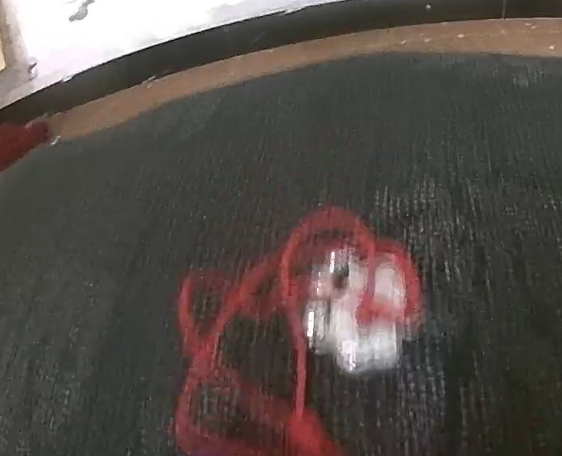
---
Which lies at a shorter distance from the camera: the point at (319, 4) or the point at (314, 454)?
point at (314, 454)
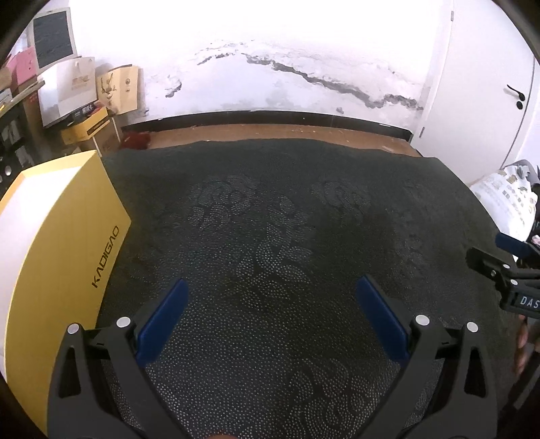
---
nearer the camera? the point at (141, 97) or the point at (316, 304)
point at (316, 304)
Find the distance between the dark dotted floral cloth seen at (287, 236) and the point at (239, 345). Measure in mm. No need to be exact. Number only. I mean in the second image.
123
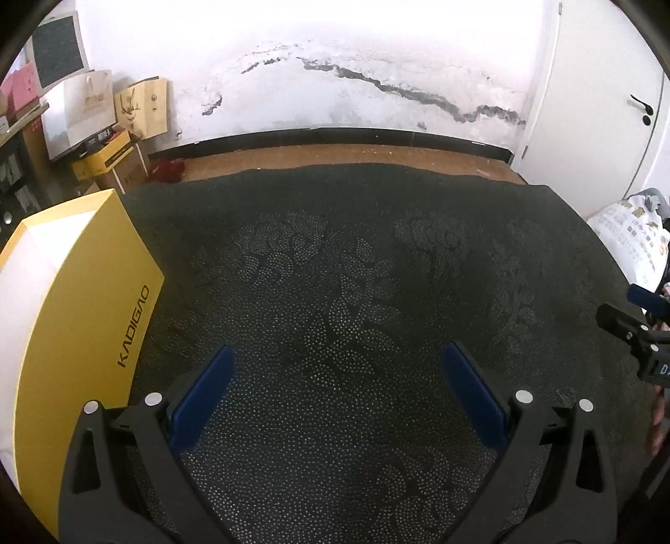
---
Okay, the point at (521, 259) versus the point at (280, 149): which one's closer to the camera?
point at (521, 259)
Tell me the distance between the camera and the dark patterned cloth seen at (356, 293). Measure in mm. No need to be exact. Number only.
214
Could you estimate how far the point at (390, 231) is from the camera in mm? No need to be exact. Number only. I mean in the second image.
235
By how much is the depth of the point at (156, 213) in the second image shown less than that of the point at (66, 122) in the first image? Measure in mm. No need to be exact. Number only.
1173
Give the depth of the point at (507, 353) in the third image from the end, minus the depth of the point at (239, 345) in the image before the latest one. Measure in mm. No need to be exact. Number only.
-35
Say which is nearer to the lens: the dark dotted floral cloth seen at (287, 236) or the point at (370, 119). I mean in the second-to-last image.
dark dotted floral cloth seen at (287, 236)
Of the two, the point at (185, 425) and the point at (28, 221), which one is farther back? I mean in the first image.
point at (28, 221)
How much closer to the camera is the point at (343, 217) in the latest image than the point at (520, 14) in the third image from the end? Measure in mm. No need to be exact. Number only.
979
